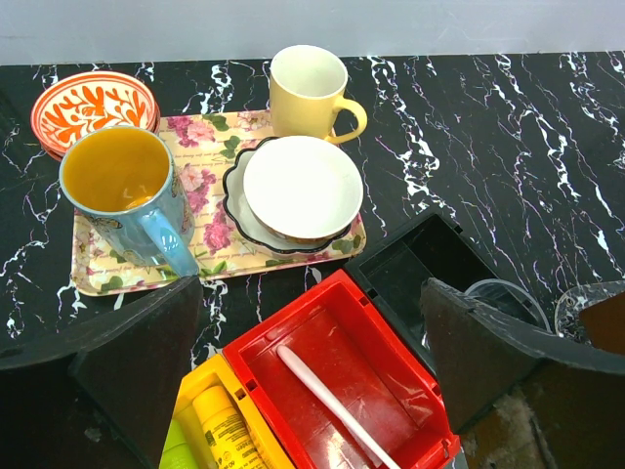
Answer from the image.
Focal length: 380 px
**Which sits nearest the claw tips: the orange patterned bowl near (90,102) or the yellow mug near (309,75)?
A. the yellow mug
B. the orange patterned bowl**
A.

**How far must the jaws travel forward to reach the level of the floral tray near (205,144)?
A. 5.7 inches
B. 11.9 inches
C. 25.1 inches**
B.

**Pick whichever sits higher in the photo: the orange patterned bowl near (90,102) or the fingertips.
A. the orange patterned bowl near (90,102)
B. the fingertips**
A.

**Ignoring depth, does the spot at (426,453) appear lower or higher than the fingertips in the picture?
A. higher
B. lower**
B.

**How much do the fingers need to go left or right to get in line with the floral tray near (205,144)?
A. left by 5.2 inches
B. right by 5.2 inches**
A.

